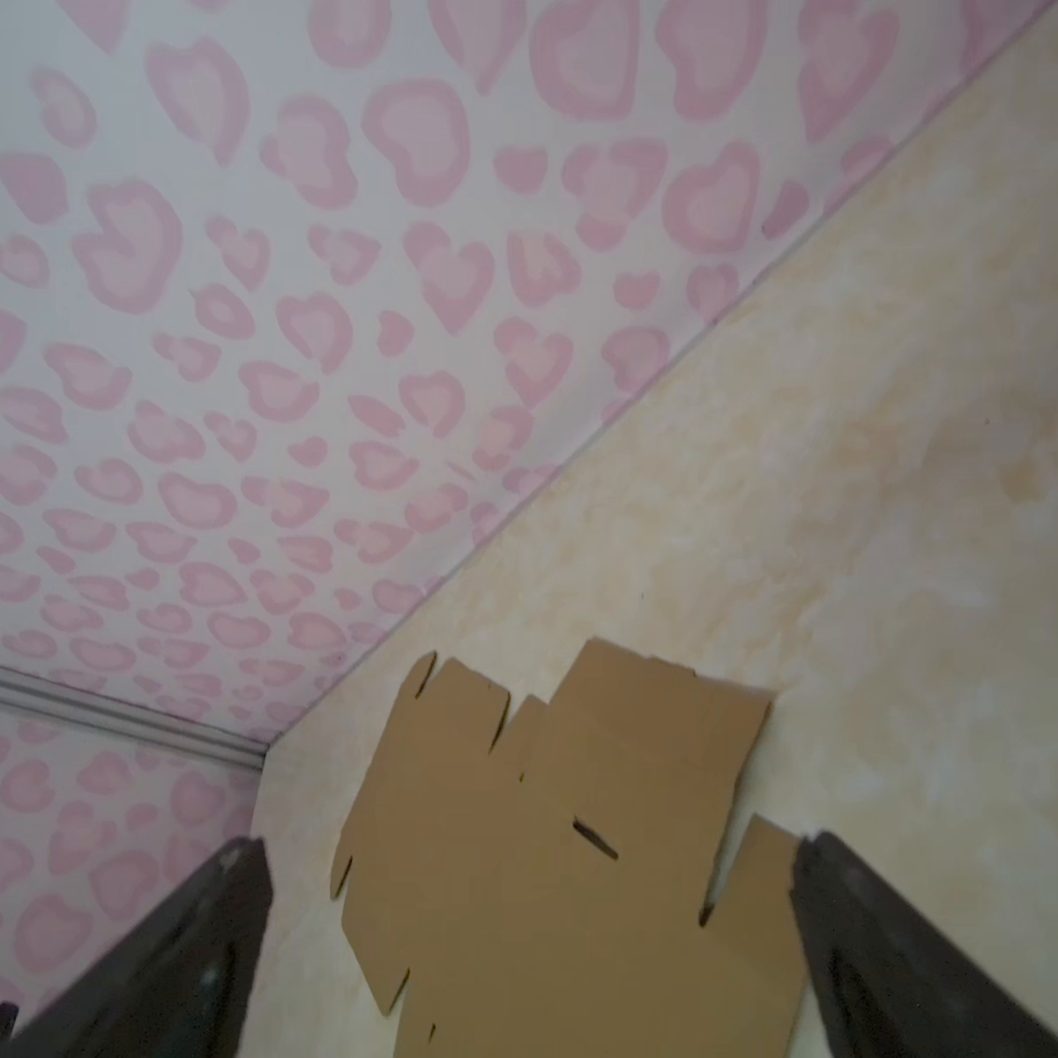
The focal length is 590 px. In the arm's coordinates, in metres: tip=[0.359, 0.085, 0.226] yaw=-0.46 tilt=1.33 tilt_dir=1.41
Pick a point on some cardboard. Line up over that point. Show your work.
Cardboard: at (527, 846)
Where the gripper would land: (1005, 979)
Offset right in the image ~ -0.242 m
Offset up in the image ~ 0.088 m
Image right, in the arm's axes = (cos(yaw), sin(yaw)) = (cos(-0.46), sin(-0.46)) = (0.896, -0.444)
Image up, in the arm's axes = (-sin(yaw), cos(yaw)) = (0.444, 0.896)
Move = offset right * image right + offset up * image up = -0.242 * (0.896, -0.444) + 0.088 * (0.444, 0.896) = (-0.178, 0.186) m
Goal = tip + move = (0.359, 0.085) + (-0.178, 0.186) = (0.181, 0.271) m
Distance to move = sqrt((-0.178)**2 + 0.186**2) = 0.257 m
Lined up before the move (within 0.02 m)? 0.257 >= 0.02, so no
